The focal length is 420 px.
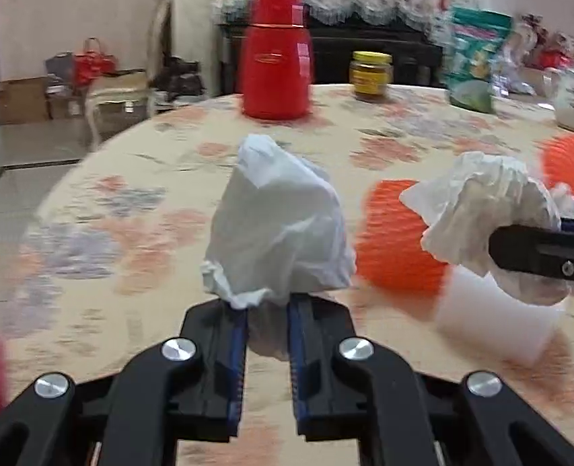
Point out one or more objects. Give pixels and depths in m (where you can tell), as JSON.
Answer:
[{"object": "floral-clothed bench", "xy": [135, 251], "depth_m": 0.350}, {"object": "crumpled white tissue", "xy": [280, 230]}]

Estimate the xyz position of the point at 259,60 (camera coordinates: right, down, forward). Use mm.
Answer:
(-48, -305, 694)

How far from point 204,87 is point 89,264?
8.134ft

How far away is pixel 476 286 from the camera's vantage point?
0.250 metres

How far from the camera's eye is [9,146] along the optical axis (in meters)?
2.769

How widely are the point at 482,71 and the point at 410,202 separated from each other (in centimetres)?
85.7

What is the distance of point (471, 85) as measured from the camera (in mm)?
866

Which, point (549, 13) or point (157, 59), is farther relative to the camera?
point (549, 13)

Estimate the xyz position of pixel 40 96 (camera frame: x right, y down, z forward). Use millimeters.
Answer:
(-2344, -1220, 3275)

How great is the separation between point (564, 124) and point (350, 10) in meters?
2.032

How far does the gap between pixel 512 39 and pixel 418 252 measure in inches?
149.39

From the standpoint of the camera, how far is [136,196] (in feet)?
1.458

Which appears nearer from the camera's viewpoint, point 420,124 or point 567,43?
point 420,124

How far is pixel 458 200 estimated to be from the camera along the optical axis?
158 millimetres

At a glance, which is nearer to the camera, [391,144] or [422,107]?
[391,144]

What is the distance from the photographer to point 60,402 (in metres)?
0.063

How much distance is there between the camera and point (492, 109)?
2.887 feet

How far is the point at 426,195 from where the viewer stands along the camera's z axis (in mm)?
170
